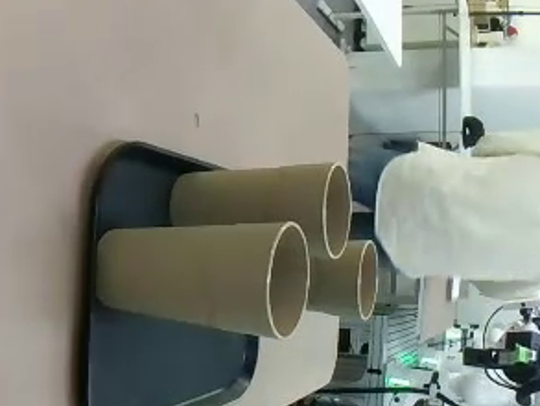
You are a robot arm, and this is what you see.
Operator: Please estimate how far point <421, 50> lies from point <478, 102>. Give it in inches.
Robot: About 20.5 in apart.
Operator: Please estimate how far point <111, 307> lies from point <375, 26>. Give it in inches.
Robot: About 45.1 in apart.
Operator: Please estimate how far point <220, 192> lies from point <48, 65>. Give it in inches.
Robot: About 8.0 in apart.
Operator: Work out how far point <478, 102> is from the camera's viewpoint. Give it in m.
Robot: Around 4.223 m.
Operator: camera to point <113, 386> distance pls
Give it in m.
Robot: 0.544 m from the camera.
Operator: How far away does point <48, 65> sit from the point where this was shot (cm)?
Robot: Approximately 46.8 cm.
